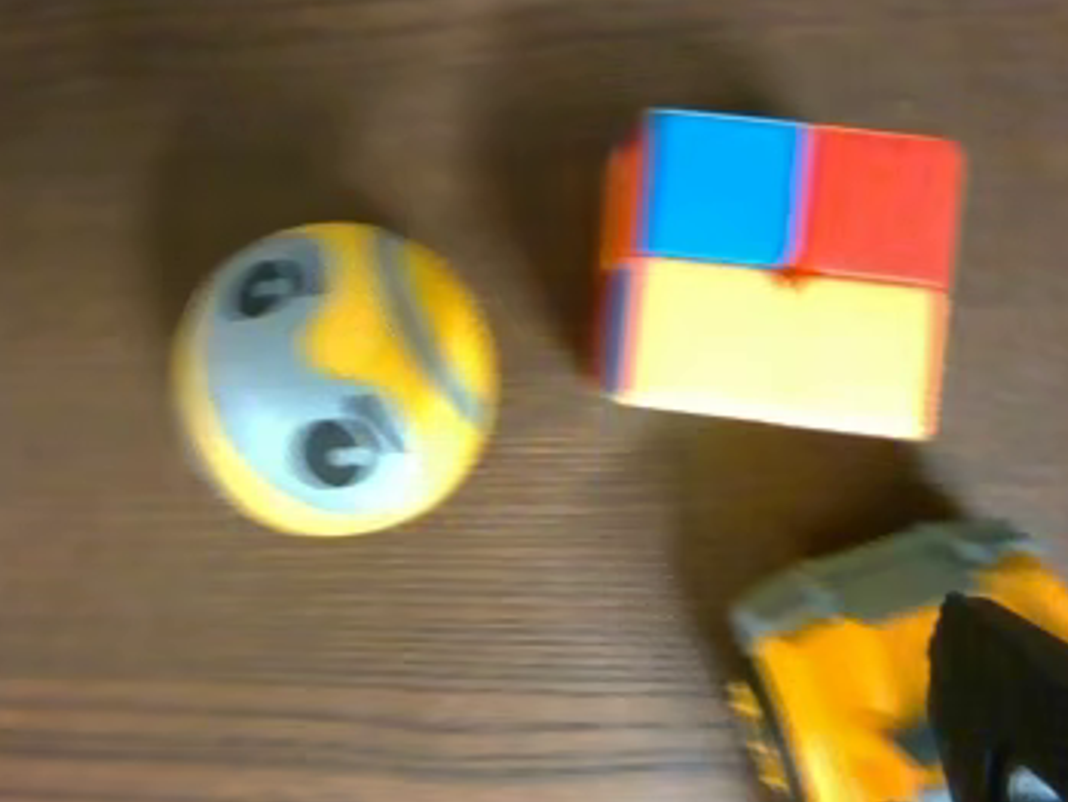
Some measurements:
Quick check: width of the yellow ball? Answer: 5.7 centimetres
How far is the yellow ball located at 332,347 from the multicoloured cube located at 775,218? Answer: 7.6 centimetres
